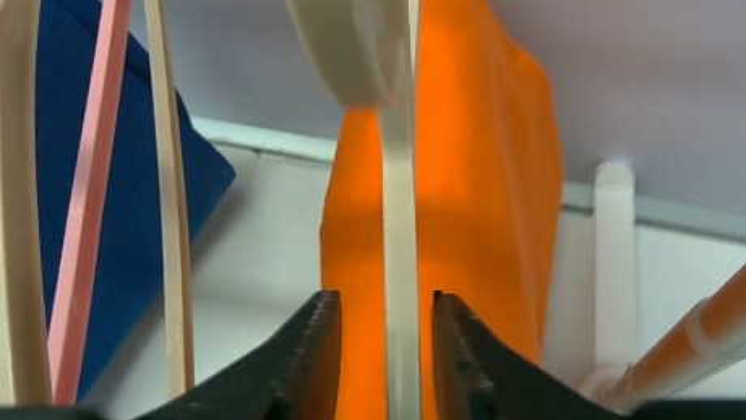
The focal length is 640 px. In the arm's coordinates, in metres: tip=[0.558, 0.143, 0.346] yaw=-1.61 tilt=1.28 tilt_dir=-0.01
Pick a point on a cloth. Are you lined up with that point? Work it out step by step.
Cloth: pixel (488, 154)
Where the gripper would land if lowered vertically: (383, 305)
Gap right in the picture ≈ 0.032 m
Gap up in the picture ≈ 0.077 m
Picture right, in the arm's axes = (cos(yaw), sin(yaw)) = (cos(-1.61), sin(-1.61)) = (-0.039, -0.999)
Picture up, in the arm's axes = (-sin(yaw), cos(yaw)) = (0.999, -0.039)
Move = gap right * picture right + gap up * picture up = 0.032 * (-0.039, -0.999) + 0.077 * (0.999, -0.039) = (0.076, -0.035) m
Target = tip + move = (0.558, 0.143) + (0.076, -0.035) = (0.634, 0.108) m
Distance to move = sqrt(0.076^2 + (-0.035)^2) = 0.084 m
Lined up (within 0.02 m)? 0.084 >= 0.02, so no
